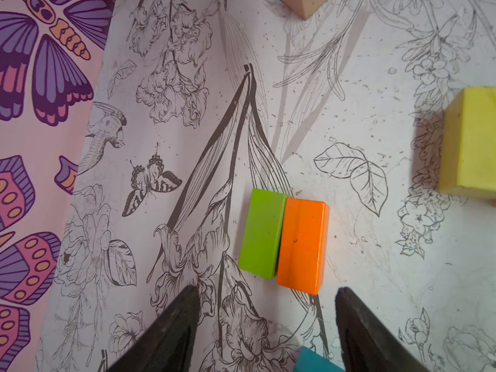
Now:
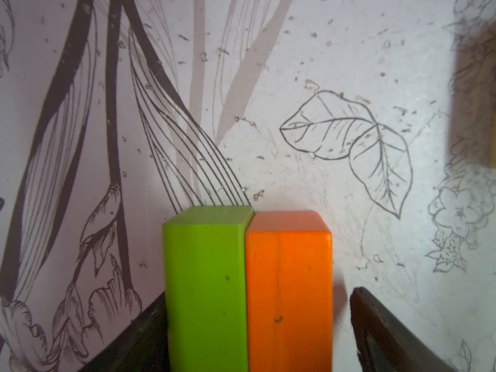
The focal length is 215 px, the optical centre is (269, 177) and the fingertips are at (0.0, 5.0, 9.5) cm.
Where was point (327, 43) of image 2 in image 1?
[342, 120]
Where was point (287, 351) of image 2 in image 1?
[297, 256]
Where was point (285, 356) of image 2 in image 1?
[296, 260]
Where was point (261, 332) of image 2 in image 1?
[286, 246]
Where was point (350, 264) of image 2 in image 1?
[346, 239]
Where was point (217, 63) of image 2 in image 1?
[287, 127]
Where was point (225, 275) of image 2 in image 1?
[273, 215]
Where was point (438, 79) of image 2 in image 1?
[405, 140]
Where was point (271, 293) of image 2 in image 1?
[293, 228]
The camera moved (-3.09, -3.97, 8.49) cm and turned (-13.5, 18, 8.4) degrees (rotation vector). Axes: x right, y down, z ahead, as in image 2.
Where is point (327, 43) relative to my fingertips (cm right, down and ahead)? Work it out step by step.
Same point in image 1: (342, 120)
Lens distortion: small
With the camera's turn undone = (342, 120) rotated by (13.5, -18, -8.4) degrees = (262, 60)
Shift in x = 262 - 327 = -65 px
Pixels from centre = 262 - 269 = -7 px
Depth = (focal length * move right - pixels from centre * move ahead) / shift = (215 * (-3.09) - (-7) * 8.49) / (-65) = (-664.35 - (-59.43)) / (-65) = -604.92 / (-65) = 9.3 cm
Right of the camera ≈ 2.5 cm
Down from the camera ≈ -5.5 cm
From the fingertips = (right, down, depth) - fingertips = (2.5, -5.5, 9.3) - (0.0, 5.0, 9.5) = (2.5, -10.5, -0.2) cm
Between the fingers? no
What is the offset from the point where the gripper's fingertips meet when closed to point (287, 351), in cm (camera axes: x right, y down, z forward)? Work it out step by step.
Same point in image 1: (297, 256)
Lens distortion: small
With the camera's turn undone = (297, 256) rotated by (13.5, -18, -8.4) degrees = (236, 202)
Shift in y = 202 - 351 = -149 px
Pixels from centre = 202 - 177 = 25 px
Depth = (focal length * move down - pixels from centre * move ahead) / shift = (215 * (-3.97) - 25 * 8.49) / (-149) = (-853.55 - 212.25) / (-149) = -1065.8 / (-149) = 7.2 cm
Right of the camera ≈ 0.6 cm
Down from the camera ≈ 5.5 cm
From the fingertips = (right, down, depth) - fingertips = (0.6, 5.5, 7.2) - (0.0, 5.0, 9.5) = (0.6, 0.5, -2.3) cm
Between the fingers? yes
